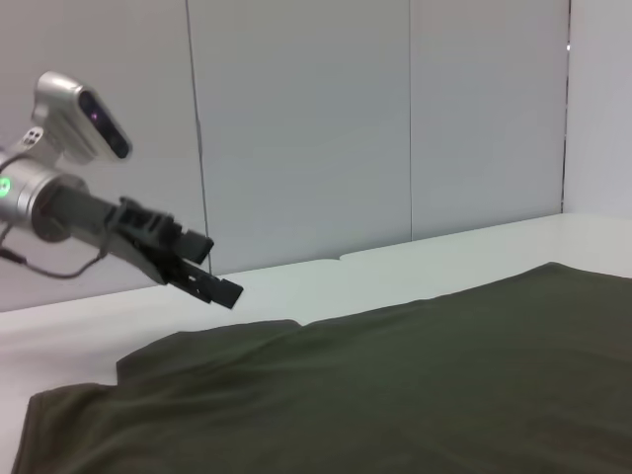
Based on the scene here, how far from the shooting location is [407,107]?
1.06 m

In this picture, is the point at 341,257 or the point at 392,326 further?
the point at 341,257

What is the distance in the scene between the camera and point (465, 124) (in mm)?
1134

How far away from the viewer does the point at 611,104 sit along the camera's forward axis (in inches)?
46.03

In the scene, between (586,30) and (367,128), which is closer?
(367,128)

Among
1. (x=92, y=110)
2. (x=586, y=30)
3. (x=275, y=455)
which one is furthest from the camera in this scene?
(x=586, y=30)

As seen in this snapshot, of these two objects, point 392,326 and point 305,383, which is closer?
point 305,383

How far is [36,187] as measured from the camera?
0.54 meters

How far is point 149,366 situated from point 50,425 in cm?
12.6

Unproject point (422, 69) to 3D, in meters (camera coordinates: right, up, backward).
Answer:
(0.177, 0.299, -1.062)

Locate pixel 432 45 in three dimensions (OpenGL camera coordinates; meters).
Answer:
(0.195, 0.341, -1.065)

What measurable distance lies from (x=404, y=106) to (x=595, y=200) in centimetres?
48.4

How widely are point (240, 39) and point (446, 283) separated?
46.2 cm

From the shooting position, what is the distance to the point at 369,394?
46.4cm

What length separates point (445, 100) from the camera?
1.10 meters

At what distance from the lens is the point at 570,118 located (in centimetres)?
125.8

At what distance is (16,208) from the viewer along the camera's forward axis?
53.3cm

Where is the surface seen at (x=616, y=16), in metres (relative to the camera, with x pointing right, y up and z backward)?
(0.551, 0.416, -1.127)

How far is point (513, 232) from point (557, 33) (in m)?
0.42

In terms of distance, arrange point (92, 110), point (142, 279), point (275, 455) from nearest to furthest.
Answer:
1. point (275, 455)
2. point (92, 110)
3. point (142, 279)

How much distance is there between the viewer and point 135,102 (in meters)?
0.82

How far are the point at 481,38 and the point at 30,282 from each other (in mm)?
866

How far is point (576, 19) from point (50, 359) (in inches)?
44.56
